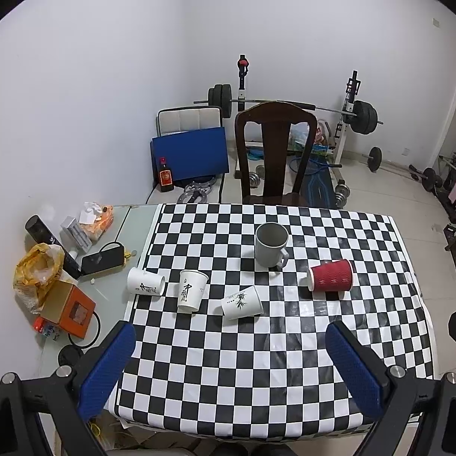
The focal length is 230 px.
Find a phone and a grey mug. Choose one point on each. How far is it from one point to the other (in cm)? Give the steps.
Phone: pixel (98, 261), depth: about 67.3 cm
Grey mug: pixel (272, 234), depth: about 64.3 cm
Difference across the image: about 55.5 cm
Depth difference = 67.3 - 64.3 = 3.0 cm
Straight-line distance = sqrt(difference across the image^2 + depth difference^2) = sqrt(55.5^2 + 3.0^2) = 55.6 cm
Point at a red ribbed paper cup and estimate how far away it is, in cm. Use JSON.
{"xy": [328, 277], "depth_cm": 56.5}
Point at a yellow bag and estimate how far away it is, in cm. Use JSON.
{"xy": [38, 270], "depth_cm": 45.3}
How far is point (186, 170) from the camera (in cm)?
137.7
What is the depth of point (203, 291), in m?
0.592
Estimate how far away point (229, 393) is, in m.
0.470
